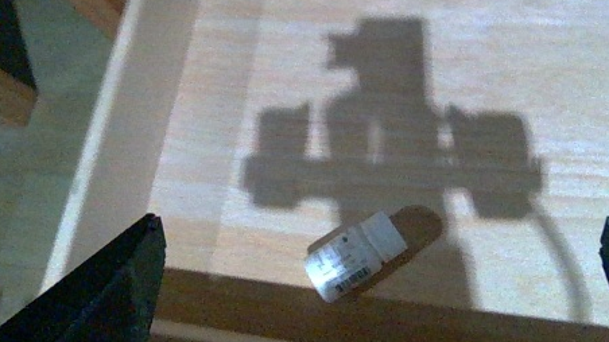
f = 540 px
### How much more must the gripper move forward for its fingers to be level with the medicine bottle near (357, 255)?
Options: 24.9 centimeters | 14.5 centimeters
14.5 centimeters

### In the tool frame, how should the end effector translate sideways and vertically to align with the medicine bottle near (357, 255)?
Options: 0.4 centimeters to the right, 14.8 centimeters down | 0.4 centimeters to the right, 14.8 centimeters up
0.4 centimeters to the right, 14.8 centimeters down

